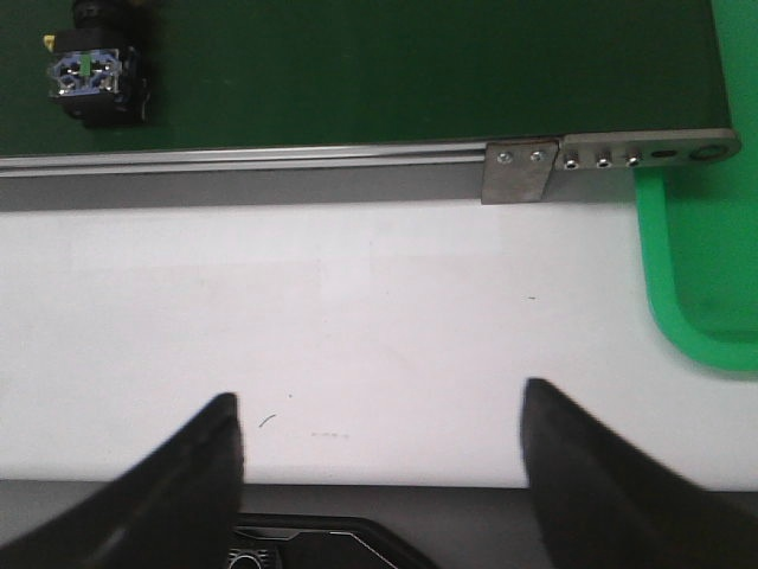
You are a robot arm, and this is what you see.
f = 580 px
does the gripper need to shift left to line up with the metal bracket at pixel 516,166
No

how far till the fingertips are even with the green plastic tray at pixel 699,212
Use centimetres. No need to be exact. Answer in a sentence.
Projected onto the approach axis, the distance from the fingertips to the green plastic tray at pixel 699,212 comes to 20 centimetres.

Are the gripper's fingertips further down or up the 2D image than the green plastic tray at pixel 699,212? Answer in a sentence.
The gripper's fingertips are further down in the 2D image.

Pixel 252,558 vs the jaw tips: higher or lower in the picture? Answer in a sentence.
Pixel 252,558 is lower in the picture.

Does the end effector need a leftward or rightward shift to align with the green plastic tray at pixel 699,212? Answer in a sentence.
To bring the tool in line with the green plastic tray at pixel 699,212, nudge it right.

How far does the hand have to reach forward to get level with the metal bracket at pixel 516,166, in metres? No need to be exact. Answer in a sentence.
Counting only the direction the gripper points, the metal bracket at pixel 516,166 is ahead of the jaw tips by 0.19 metres.

